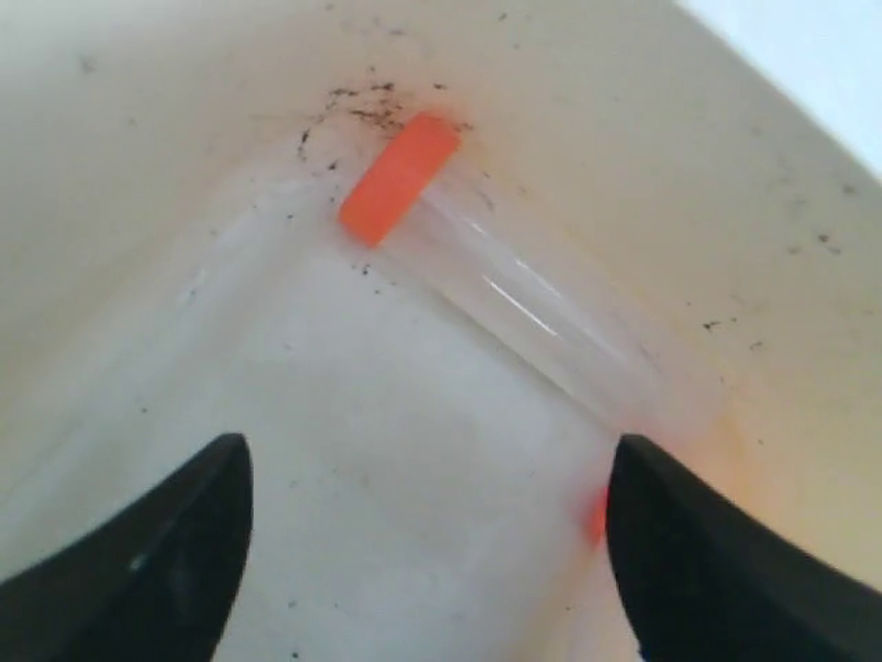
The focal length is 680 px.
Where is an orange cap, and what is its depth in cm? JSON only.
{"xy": [418, 152], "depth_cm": 16.9}
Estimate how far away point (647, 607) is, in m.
0.103
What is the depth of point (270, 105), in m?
0.150
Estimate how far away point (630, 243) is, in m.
0.159
